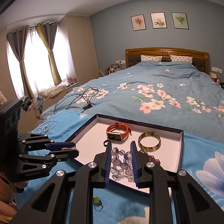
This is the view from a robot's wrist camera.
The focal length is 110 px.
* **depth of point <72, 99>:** 92.0 cm
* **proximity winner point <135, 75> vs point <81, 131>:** Point <81, 131>
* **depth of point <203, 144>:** 19.6 cm
